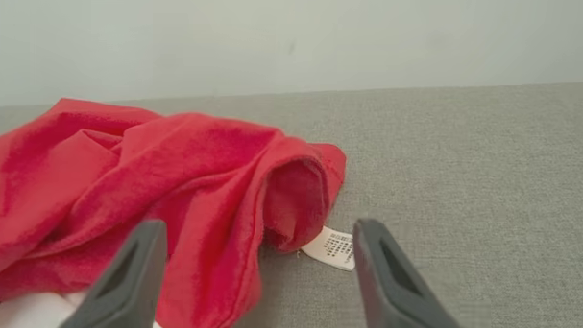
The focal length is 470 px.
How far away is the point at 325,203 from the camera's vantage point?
21.2 centimetres

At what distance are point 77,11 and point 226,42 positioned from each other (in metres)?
0.199

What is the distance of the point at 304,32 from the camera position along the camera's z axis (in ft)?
1.945

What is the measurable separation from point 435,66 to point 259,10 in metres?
0.228

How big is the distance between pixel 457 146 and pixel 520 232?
9.4 cm

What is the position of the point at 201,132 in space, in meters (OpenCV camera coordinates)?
(-0.039, -0.014, 0.204)

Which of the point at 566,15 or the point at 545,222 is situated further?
the point at 566,15

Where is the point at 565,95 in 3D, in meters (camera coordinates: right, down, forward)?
(0.240, -0.060, 0.423)

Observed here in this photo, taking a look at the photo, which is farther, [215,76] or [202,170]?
[215,76]

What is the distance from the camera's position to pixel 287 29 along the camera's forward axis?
59.2 cm

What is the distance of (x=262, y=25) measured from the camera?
594 mm

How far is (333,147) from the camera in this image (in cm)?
32.6

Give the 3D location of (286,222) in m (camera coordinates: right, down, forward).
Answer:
(-0.002, 0.026, 0.212)

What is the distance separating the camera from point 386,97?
444 mm

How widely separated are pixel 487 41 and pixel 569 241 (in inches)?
14.83

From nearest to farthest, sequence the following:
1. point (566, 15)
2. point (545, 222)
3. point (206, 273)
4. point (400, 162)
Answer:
point (206, 273) < point (545, 222) < point (400, 162) < point (566, 15)

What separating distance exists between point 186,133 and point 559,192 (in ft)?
0.752

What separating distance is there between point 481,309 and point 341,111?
22.4 centimetres

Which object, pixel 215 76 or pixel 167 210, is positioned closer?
pixel 167 210

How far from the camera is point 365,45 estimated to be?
0.594 meters

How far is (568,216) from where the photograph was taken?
10.81 inches

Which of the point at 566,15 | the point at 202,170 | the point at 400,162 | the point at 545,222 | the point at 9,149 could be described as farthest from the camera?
the point at 566,15

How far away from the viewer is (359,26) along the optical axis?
58.2 centimetres
